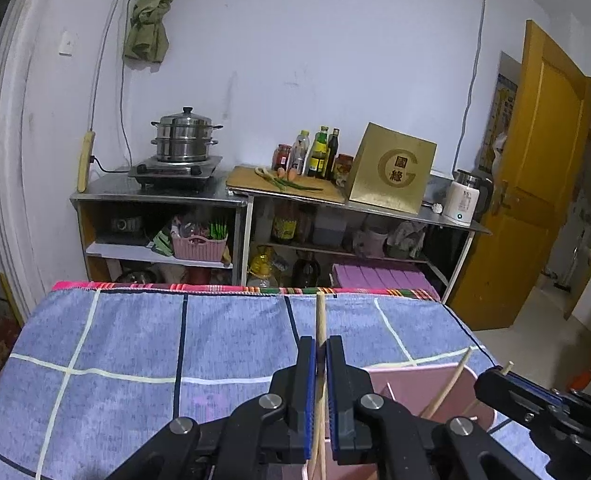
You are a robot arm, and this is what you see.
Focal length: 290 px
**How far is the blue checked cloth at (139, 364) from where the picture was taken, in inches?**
Depth: 11.8 inches.

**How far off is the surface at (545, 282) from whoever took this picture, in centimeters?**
About 248.3 centimeters from the camera.

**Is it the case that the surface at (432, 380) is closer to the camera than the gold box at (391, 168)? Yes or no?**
yes

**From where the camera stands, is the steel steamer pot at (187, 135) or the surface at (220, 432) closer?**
The surface at (220, 432) is nearer the lens.

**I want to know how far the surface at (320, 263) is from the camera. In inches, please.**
Somewhere near 61.8 inches.

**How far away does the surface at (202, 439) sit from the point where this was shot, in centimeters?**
Roughly 6.2 centimeters from the viewpoint.

